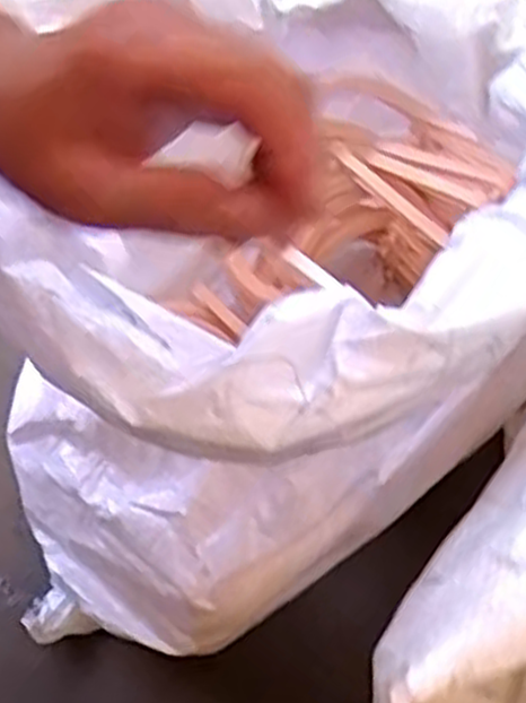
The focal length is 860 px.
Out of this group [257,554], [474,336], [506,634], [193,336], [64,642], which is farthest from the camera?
[64,642]

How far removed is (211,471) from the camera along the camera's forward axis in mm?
516

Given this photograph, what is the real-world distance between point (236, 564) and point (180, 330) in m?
0.17

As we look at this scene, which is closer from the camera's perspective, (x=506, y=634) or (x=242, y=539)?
(x=506, y=634)

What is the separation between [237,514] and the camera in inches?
19.96

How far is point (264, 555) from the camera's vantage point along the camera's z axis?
1.638ft

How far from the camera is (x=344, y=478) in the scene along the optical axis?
48.5 centimetres

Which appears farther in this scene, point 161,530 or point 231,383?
point 161,530

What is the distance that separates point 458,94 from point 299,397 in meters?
0.24

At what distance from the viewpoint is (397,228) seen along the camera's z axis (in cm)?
72.0

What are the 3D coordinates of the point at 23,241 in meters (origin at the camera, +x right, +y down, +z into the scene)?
(-0.111, -0.050, 0.426)

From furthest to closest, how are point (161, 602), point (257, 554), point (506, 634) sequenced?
point (161, 602) > point (257, 554) > point (506, 634)

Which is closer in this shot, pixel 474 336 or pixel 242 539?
pixel 474 336

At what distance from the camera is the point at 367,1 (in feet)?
1.71

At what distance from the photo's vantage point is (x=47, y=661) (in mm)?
648

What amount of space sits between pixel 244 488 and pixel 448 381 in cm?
16.5

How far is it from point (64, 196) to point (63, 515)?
0.35m

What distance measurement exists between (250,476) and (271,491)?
17 mm

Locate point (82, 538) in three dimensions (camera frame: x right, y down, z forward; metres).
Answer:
(-0.123, 0.129, 0.597)

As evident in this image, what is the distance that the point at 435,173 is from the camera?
623 millimetres

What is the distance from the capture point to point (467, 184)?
0.61 metres

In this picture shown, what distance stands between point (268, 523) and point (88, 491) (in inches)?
5.72

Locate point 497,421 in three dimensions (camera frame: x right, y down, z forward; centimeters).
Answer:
(18.3, 5.4, 65.9)
